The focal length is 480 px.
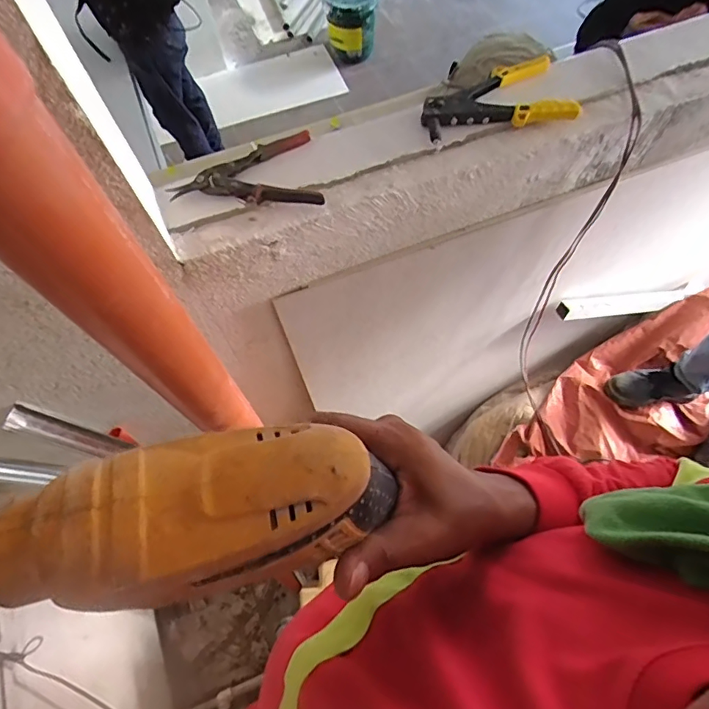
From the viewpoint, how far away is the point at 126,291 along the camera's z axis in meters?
0.517

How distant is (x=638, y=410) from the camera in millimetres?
1345

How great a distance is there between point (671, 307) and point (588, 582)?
146.3 centimetres

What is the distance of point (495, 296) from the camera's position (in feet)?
3.710

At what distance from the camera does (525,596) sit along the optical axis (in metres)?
0.233

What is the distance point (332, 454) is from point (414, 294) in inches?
33.46

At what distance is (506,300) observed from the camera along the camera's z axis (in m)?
1.162

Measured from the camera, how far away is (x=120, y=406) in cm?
100.4

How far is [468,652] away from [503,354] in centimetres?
124.3

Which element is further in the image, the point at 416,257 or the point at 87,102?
the point at 416,257

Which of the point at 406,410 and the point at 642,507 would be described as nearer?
the point at 642,507

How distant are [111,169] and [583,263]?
105.2 cm

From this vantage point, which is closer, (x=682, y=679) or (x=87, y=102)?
(x=682, y=679)

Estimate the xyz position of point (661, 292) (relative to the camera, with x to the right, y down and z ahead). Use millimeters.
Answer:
(918, -185, 1441)

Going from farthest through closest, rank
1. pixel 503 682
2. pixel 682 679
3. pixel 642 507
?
1. pixel 642 507
2. pixel 503 682
3. pixel 682 679

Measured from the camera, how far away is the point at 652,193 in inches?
40.67

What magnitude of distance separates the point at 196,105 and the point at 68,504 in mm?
2418

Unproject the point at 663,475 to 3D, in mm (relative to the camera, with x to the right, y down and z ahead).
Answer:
(236, 93, 369)

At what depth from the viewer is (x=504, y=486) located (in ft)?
1.010

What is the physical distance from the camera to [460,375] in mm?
1405

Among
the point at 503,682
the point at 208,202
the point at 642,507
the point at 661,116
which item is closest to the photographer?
the point at 503,682

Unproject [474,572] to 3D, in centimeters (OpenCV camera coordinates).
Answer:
(7.1, 12.8, 28.4)

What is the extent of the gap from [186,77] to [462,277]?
1.776 meters
